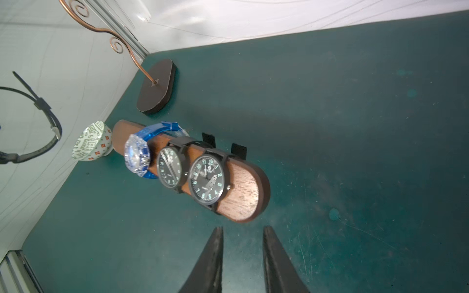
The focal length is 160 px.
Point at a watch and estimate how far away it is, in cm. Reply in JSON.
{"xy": [171, 159], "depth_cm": 16.4}
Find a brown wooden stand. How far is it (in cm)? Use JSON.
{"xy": [245, 202], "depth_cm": 13.3}
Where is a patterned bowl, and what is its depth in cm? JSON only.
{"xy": [93, 144], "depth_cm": 48.8}
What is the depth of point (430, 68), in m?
0.268
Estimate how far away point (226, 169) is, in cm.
14.0
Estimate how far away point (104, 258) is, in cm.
34.1
